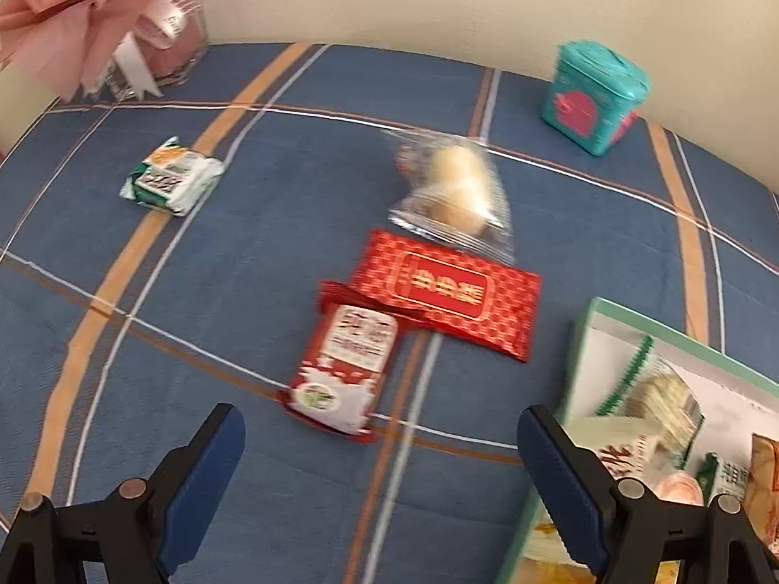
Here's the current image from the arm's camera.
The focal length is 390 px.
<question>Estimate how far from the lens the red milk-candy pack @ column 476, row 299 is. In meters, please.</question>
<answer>0.228 m</answer>
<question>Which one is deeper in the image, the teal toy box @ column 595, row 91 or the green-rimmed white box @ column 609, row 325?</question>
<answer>The teal toy box</answer>
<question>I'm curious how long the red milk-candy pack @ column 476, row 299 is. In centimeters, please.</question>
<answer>11.3 cm</answer>
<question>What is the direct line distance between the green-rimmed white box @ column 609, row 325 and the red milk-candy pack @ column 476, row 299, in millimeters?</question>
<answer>91 mm</answer>
